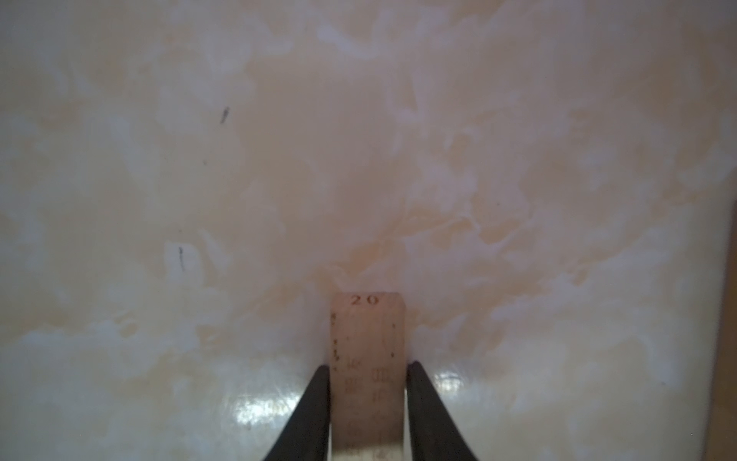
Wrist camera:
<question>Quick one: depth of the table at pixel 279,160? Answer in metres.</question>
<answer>About 0.085 metres from the camera.</answer>
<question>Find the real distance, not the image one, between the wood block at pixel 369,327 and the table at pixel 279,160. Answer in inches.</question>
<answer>I'd say 2.3 inches.</answer>
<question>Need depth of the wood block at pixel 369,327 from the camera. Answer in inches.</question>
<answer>Approximately 3.1 inches.</answer>
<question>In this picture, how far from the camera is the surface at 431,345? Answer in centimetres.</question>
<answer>9.6 centimetres from the camera.</answer>
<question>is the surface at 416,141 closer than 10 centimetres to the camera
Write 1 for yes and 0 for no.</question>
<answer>1</answer>
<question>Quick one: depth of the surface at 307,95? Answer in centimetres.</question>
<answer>Close to 8.3 centimetres.</answer>
